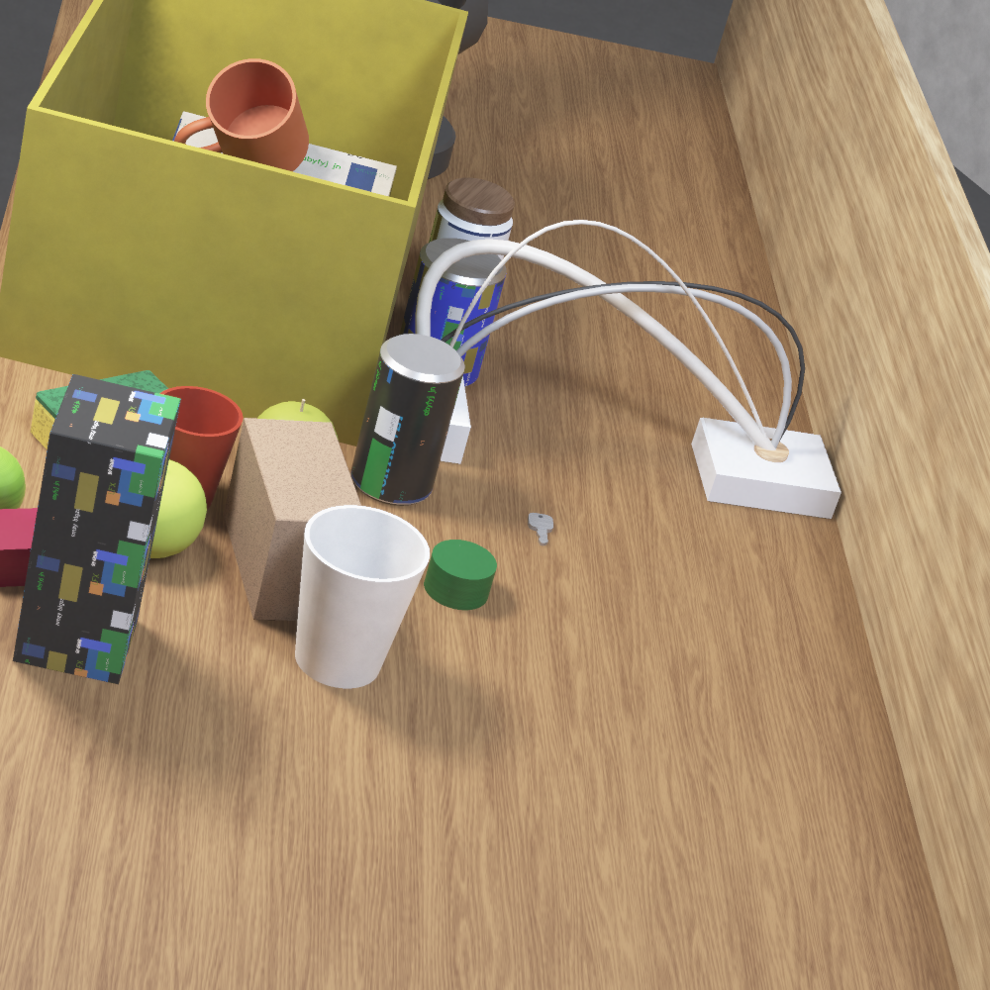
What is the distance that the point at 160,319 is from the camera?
1956mm

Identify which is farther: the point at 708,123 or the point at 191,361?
the point at 708,123

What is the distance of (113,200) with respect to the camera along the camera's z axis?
1.904 metres

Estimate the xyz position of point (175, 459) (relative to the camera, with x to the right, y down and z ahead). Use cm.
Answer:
(-23.5, -2.6, 183.6)

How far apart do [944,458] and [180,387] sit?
571 mm

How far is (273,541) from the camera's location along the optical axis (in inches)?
68.69

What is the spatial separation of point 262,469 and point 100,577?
0.604 feet

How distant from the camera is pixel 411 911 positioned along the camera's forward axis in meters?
1.573

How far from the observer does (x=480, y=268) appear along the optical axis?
2063 mm

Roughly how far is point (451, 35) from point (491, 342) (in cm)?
28.0

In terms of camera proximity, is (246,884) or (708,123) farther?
(708,123)

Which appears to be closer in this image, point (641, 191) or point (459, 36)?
point (459, 36)

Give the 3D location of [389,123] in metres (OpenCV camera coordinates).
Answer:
(-0.096, -0.339, 2.277)

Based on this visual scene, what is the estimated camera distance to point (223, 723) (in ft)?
5.516

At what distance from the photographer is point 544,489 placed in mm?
2015

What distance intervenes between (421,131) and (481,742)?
0.747m

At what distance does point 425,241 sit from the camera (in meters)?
2.319
